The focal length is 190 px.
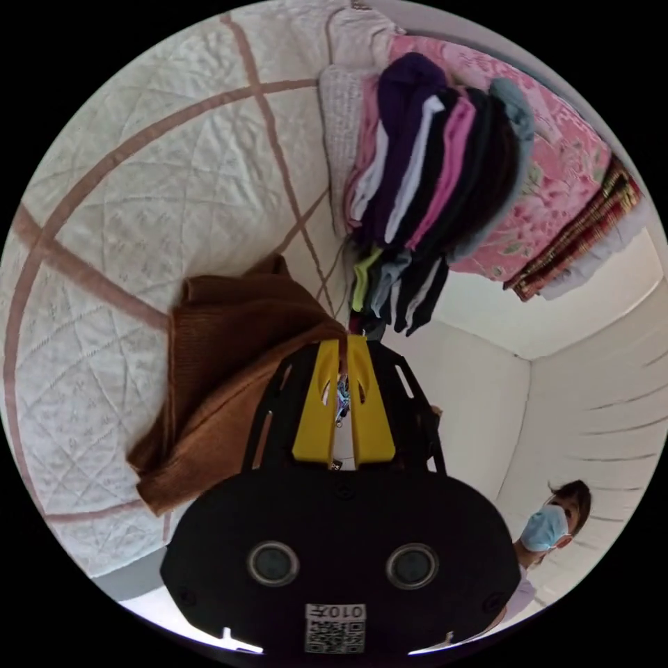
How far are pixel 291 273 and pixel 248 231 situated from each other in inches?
5.44

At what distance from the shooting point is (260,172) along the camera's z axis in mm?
174

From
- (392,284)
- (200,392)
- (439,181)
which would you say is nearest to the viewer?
(200,392)

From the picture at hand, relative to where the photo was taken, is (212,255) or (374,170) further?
(374,170)

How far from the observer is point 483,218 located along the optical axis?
246 millimetres

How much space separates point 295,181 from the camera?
0.236 meters

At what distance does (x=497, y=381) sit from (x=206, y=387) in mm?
3148

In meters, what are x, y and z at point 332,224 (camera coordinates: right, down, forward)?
(-0.015, -0.284, 0.431)

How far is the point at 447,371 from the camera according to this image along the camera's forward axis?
2346 millimetres

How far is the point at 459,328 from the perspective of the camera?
253.6 cm

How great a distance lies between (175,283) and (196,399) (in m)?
0.124

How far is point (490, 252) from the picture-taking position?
62.9 cm

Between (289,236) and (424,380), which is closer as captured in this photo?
(289,236)

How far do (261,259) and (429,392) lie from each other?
2513 mm

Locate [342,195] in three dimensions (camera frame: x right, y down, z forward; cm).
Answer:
(0.8, -31.5, 35.6)

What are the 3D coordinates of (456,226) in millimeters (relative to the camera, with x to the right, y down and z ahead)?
(230, -221, 300)

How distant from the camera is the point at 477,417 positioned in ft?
6.638

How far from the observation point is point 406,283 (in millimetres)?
575

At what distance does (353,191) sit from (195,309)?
0.381m

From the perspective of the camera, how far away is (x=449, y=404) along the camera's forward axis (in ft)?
7.107

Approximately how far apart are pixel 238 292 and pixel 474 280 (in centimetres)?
215.7

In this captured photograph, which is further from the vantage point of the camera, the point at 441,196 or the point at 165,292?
the point at 441,196

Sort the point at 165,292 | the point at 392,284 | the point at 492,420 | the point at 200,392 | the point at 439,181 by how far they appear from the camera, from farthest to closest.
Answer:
the point at 492,420
the point at 392,284
the point at 439,181
the point at 200,392
the point at 165,292
